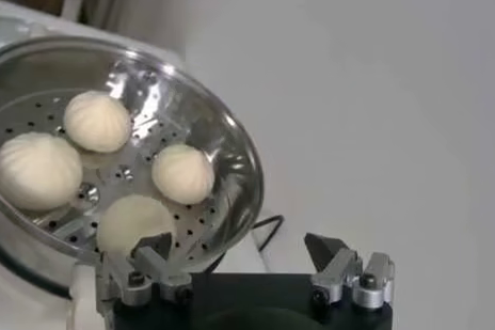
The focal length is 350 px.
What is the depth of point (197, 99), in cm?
46.6
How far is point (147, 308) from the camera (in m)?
0.142
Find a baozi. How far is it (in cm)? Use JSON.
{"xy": [97, 121], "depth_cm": 38.5}
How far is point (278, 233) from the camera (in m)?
0.586
